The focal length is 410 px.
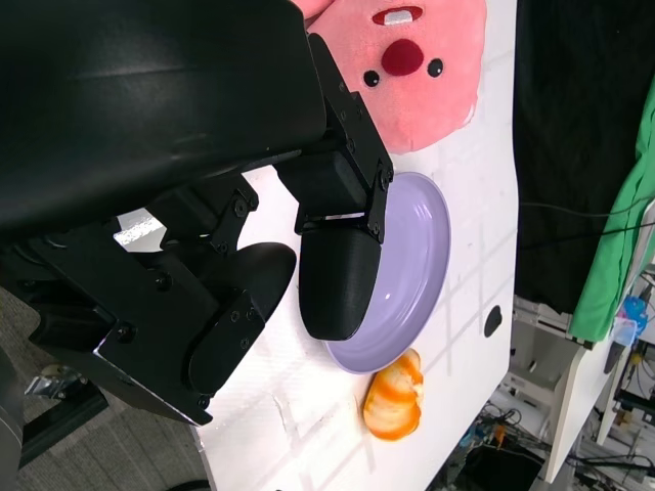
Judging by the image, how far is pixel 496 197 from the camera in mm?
578

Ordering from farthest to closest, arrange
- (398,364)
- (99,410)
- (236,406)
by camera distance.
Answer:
(99,410) > (398,364) > (236,406)

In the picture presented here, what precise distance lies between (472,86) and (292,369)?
0.873 ft

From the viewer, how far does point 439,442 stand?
66.8 cm

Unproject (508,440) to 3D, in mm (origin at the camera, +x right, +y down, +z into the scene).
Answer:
(1191, 1329, 2740)

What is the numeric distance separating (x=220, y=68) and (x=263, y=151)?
1.6 cm

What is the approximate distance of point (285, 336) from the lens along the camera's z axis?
341 mm

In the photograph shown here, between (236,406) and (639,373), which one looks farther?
(639,373)

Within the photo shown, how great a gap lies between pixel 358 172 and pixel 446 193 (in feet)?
1.252

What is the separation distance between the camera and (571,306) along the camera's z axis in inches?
38.06

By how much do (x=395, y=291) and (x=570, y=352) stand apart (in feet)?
2.879

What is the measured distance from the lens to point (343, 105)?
0.115 metres

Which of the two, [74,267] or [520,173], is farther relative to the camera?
[520,173]

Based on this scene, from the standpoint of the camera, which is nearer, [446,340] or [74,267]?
[74,267]

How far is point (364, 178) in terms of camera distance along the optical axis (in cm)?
12.0

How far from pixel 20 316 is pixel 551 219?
114.8 centimetres

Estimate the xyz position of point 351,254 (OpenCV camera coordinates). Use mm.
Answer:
(6, 3, 123)

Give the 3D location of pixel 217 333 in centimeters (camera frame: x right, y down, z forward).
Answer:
(-2.8, 2.1, 9.8)

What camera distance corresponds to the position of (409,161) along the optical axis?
406 mm

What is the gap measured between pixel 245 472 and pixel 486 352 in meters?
0.507

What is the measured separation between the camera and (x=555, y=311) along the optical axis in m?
1.000

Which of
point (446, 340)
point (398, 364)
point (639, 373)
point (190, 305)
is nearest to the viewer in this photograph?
point (190, 305)

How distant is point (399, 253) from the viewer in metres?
0.433
